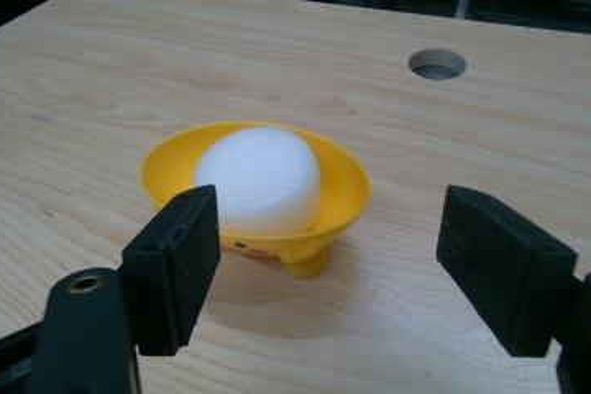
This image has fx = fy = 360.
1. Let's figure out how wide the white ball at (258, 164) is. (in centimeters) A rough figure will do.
I'd say 6 cm.
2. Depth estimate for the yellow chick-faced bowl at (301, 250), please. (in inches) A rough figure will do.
Somewhere near 7 in.
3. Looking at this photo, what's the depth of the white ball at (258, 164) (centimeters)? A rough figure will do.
Roughly 17 cm.
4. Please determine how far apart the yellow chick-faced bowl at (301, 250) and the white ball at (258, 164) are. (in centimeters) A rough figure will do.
Approximately 5 cm.
